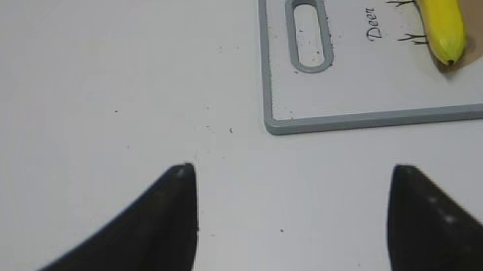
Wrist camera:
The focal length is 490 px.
**Question:** Need the left-right offset of the board at (400, 117) wrt the fingertips. Measure in inches.
**Answer:** right 3.7 in

**Question:** What's the approach distance from the fingertips to the board at (400, 117) in inches?
**Answer:** about 10.5 in

